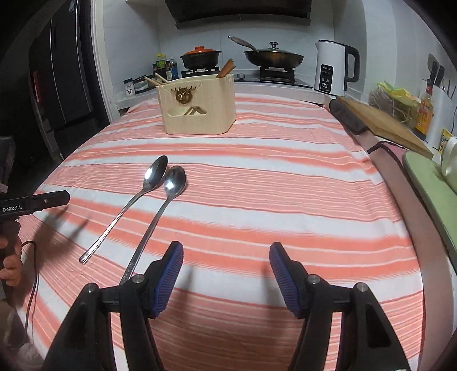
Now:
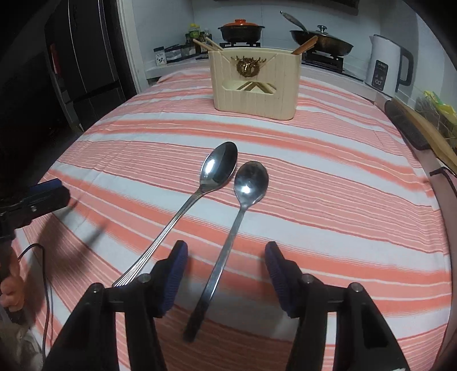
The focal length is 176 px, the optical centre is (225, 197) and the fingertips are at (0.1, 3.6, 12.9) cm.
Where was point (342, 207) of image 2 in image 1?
[253, 191]
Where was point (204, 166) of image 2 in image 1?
[145, 175]
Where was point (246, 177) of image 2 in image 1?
[169, 178]
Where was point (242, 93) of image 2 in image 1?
[182, 117]
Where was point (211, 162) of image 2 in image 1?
[149, 171]
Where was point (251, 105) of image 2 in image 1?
[190, 126]
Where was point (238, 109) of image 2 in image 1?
[182, 131]
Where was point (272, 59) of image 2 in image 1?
[201, 86]
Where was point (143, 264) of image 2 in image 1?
[100, 242]
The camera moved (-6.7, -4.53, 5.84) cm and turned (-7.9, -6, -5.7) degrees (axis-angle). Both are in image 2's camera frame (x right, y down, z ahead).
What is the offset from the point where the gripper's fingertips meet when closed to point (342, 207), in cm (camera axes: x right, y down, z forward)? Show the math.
In image 1: (253, 191)
Lens distortion: too large to triangulate
Depth by eye ≈ 16.1 cm
Right of the camera ≈ 12.8 cm
Down from the camera ≈ 1.1 cm
From the fingertips = (right, down, depth) − fingertips = (12.8, 1.1, 16.1) − (0.1, 3.6, 12.9) = (12.7, -2.5, 3.2) cm
Between the fingers? no
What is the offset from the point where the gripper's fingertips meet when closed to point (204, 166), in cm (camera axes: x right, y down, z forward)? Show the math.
In image 1: (145, 175)
Lens distortion: too large to triangulate
Depth by eye ≈ 19.5 cm
Right of the camera = (x − centre x) × depth / focal length = (204 − 225) × 19.5 / 176 = -2.3 cm
Down from the camera = (y − centre y) × depth / focal length = (166 − 197) × 19.5 / 176 = -3.4 cm
From the fingertips = (right, down, depth) − fingertips = (-2.3, -3.4, 19.5) − (0.1, 3.6, 12.9) = (-2.4, -7.0, 6.6) cm
Between the fingers? no
